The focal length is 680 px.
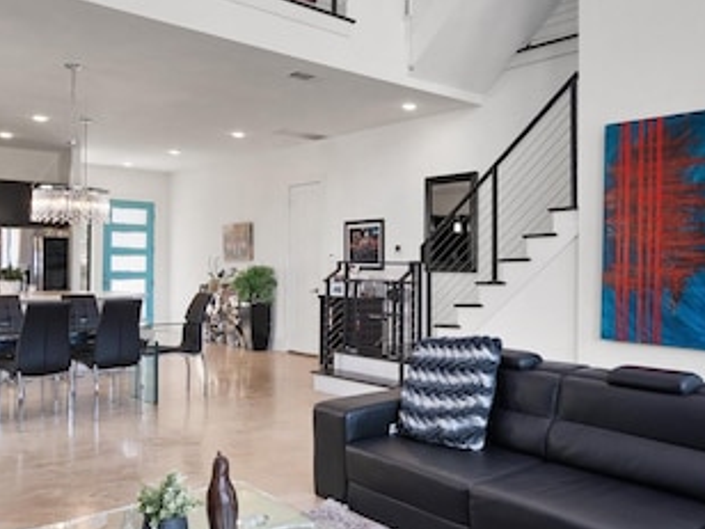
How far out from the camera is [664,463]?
103 inches

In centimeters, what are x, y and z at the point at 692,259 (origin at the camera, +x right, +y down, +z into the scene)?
(213, -3, 403)

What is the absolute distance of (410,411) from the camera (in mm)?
3470

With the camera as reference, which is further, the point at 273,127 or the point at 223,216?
the point at 223,216

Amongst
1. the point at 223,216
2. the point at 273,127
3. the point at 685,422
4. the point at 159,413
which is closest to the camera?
the point at 685,422

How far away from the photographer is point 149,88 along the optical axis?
22.1 ft

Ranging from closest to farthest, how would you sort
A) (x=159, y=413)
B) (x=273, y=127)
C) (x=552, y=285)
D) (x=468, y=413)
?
1. (x=468, y=413)
2. (x=552, y=285)
3. (x=159, y=413)
4. (x=273, y=127)

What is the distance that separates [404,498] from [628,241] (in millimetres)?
2401

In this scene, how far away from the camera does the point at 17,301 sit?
20.6ft

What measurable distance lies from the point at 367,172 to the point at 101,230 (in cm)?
538

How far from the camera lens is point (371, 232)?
8621 millimetres

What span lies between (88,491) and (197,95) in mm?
4122

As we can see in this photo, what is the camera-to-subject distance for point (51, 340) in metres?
5.77

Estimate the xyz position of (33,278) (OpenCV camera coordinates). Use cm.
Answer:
(-443, 20, 1031)

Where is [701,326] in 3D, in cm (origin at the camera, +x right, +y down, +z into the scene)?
(217, 38, 399)

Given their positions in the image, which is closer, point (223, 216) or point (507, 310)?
point (507, 310)

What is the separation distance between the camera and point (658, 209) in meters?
4.22

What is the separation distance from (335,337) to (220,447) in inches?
103

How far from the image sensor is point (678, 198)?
412 centimetres

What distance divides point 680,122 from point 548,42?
2598 millimetres

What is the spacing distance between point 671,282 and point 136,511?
10.8 ft

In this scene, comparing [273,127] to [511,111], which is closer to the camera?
[511,111]

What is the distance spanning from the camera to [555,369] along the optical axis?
3289mm
